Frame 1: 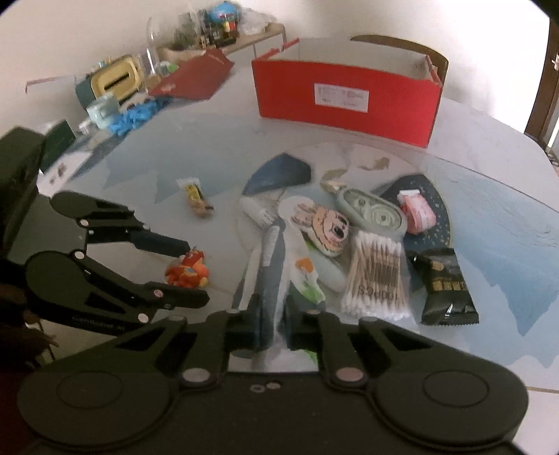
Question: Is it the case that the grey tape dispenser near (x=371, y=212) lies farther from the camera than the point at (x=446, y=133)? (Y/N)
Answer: N

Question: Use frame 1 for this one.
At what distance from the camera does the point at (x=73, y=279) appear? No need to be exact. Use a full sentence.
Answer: Looking through the camera, the point at (x=73, y=279) is about 0.12 m away.

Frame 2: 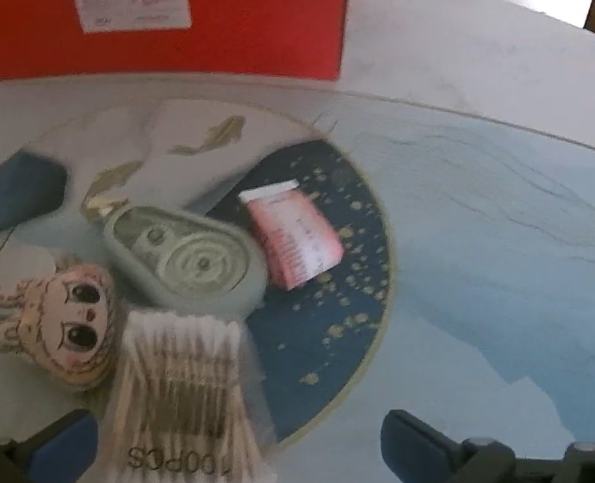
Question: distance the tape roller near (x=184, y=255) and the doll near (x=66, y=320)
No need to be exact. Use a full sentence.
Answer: Between the tape roller near (x=184, y=255) and the doll near (x=66, y=320), the distance is 0.06 m.

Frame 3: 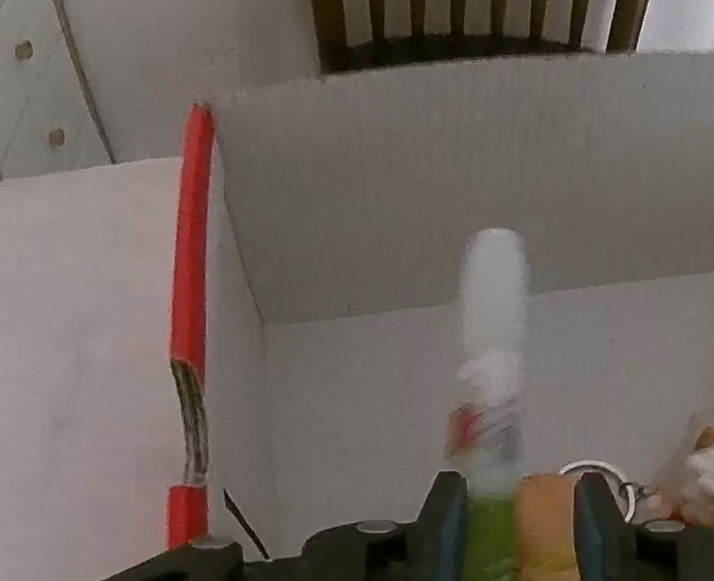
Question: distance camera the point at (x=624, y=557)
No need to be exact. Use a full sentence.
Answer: The camera's distance to the point at (x=624, y=557) comes out to 0.10 m.

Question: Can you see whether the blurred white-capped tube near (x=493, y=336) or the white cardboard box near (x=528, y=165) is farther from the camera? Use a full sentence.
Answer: Of the blurred white-capped tube near (x=493, y=336) and the white cardboard box near (x=528, y=165), the one sitting further away is the white cardboard box.

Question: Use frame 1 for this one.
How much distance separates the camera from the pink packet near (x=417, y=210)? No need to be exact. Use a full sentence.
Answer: As far as I can tell, the pink packet near (x=417, y=210) is 0.23 m from the camera.

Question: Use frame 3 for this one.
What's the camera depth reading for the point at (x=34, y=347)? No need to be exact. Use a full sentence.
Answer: The camera's distance to the point at (x=34, y=347) comes out to 0.29 m.

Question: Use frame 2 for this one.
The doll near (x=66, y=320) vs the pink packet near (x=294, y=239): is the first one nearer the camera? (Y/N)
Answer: Y

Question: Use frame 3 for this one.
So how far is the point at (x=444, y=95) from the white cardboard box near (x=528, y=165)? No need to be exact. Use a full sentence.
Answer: The point at (x=444, y=95) and the white cardboard box near (x=528, y=165) are 0.04 m apart.

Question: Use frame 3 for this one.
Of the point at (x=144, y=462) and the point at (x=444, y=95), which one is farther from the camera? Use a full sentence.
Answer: For the point at (x=444, y=95) versus the point at (x=144, y=462), the deeper object is the point at (x=144, y=462).

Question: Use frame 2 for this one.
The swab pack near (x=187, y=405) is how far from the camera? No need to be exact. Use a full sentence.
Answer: Along the camera's viewing axis, the swab pack near (x=187, y=405) is 0.15 m out.

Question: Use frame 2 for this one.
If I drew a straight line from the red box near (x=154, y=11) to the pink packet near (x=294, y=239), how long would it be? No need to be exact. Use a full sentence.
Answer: As the crow flies, the red box near (x=154, y=11) to the pink packet near (x=294, y=239) is 0.20 m.

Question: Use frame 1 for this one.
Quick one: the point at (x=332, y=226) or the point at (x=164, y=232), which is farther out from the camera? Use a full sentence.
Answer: Ranking the point at (x=164, y=232) and the point at (x=332, y=226) by depth, the farther comes out as the point at (x=164, y=232).

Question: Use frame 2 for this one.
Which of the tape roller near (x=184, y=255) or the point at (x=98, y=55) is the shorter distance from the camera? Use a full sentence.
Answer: Between the tape roller near (x=184, y=255) and the point at (x=98, y=55), the lens is nearest to the tape roller near (x=184, y=255).

